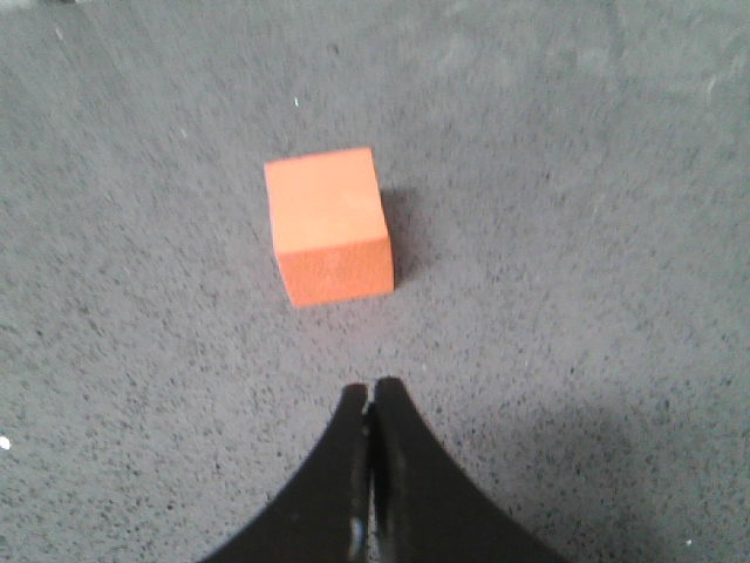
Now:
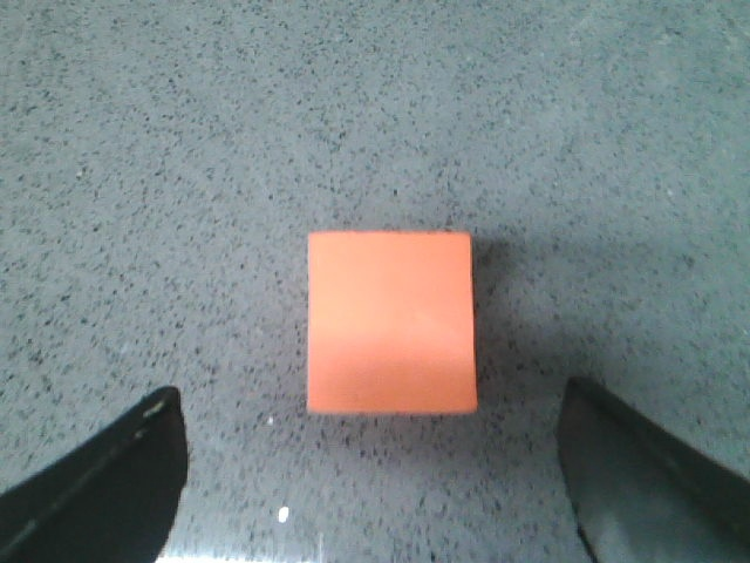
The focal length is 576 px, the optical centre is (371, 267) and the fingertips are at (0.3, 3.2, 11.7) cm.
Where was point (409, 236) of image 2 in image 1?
[331, 154]
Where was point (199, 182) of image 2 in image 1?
[192, 186]
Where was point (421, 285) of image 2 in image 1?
[341, 179]
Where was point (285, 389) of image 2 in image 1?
[269, 300]
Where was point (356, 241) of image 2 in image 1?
[296, 163]
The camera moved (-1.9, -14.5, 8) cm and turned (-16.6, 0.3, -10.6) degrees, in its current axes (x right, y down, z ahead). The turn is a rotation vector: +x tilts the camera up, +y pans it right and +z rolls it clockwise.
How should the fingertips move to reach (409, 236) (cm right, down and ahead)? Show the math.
Match in image 1: (331, 154)
Lens distortion: small
Without the rotation = (331, 154) rotated by (16.6, -0.3, 10.6) degrees = (364, -41)
Parallax in y = -41 - 236 = -277 px
Pixels from centre = -41 - 267 = -308 px
Depth = (focal length × move down - pixels from centre × move ahead) / parallax = (576 × (-14.5) - (-308) × 8) / (-277) = (-8352 - (-2464)) / (-277) = -5888 / (-277) = 21.3 cm
Right of the camera = (x - centre x) × depth / focal length = (409 - 371) × 21.3 / 576 = 1.4 cm
Down from the camera = (y - centre y) × depth / focal length = (236 - 267) × 21.3 / 576 = -1.1 cm
From the fingertips = (right, down, depth) - fingertips = (1.4, -1.1, 21.3) - (0.3, 3.2, 11.7) = (1.1, -4.3, 9.6) cm
Would the fingertips close on that exact spot? no
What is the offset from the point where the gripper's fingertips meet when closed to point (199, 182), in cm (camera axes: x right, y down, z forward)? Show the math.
Match in image 1: (192, 186)
Lens distortion: small
Without the rotation = (192, 186) rotated by (16.6, -0.3, 10.6) degrees = (207, -33)
Parallax in y = -33 - 182 = -215 px
Pixels from centre = -33 - 267 = -300 px
Depth = (focal length × move down - pixels from centre × move ahead) / parallax = (576 × (-14.5) - (-300) × 8) / (-215) = (-8352 - (-2400)) / (-215) = -5952 / (-215) = 27.7 cm
Right of the camera = (x - centre x) × depth / focal length = (199 - 371) × 27.7 / 576 = -8.3 cm
Down from the camera = (y - centre y) × depth / focal length = (182 - 267) × 27.7 / 576 = -4.1 cm
From the fingertips = (right, down, depth) - fingertips = (-8.3, -4.1, 27.7) - (0.3, 3.2, 11.7) = (-8.6, -7.3, 16.0) cm
Would the fingertips close on that exact spot? no
